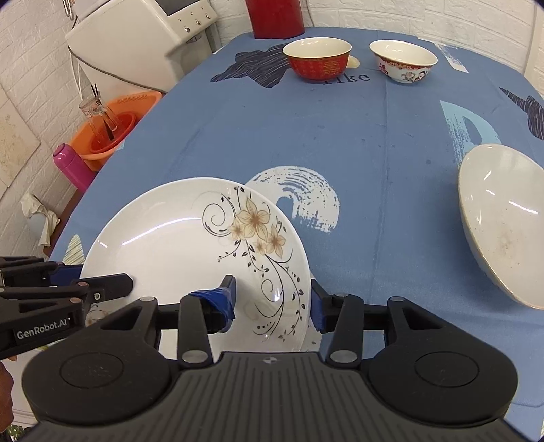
Report the depth value at pixel 317,181.
About 24.6 centimeters from the camera.
Assess if the white flowered plate seen at 190,251 is at a larger distance from the camera than pixel 77,103. (yes/no)
no
Tell me the distance between the camera and the red bowl seen at 318,59.
29.8 centimeters.
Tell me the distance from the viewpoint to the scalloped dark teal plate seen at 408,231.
I can't spot any scalloped dark teal plate.
What is the depth value of pixel 418,111?
Maybe 28.1 centimeters.
